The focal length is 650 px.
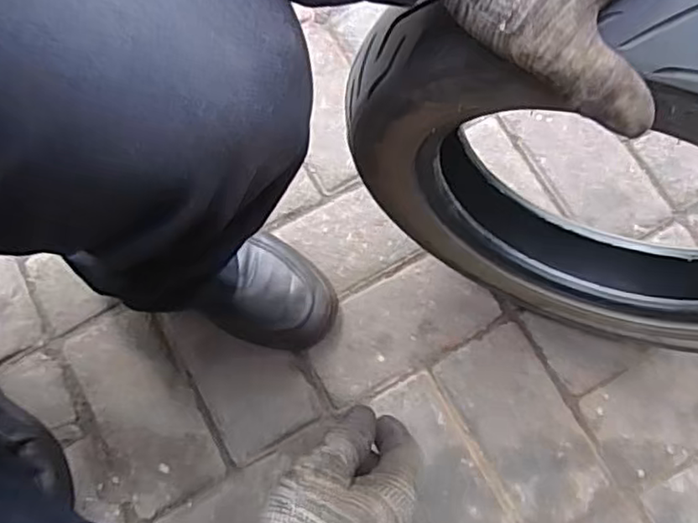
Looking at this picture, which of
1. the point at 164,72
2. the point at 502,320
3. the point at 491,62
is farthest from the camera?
the point at 502,320

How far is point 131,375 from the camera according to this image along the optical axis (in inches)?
26.05

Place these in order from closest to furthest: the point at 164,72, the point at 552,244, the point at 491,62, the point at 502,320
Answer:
the point at 164,72, the point at 491,62, the point at 552,244, the point at 502,320

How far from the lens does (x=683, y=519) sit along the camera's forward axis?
546 mm

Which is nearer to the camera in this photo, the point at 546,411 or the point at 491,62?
the point at 491,62

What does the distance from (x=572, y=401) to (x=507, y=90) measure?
375 millimetres

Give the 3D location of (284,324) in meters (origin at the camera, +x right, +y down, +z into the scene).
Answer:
(-0.057, 0.060, 0.614)

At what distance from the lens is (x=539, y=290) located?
0.560 m

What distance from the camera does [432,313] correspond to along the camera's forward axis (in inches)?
24.94

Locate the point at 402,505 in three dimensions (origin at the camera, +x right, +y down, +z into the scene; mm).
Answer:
(29, 130, 339)

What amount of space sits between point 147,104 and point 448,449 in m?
0.453

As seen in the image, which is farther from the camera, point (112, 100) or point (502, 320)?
point (502, 320)

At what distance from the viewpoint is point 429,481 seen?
58.6cm

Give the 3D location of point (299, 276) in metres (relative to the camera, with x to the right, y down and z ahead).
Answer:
(-0.044, 0.015, 0.629)

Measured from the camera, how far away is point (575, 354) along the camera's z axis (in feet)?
1.982

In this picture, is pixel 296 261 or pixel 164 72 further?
pixel 296 261

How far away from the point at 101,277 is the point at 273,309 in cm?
14.8

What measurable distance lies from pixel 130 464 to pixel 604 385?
0.456m

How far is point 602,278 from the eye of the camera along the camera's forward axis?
537 millimetres

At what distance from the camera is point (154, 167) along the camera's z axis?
248mm

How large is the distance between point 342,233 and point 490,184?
0.601ft

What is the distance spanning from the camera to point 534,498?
0.568 metres

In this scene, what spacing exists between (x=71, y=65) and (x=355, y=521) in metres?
0.233
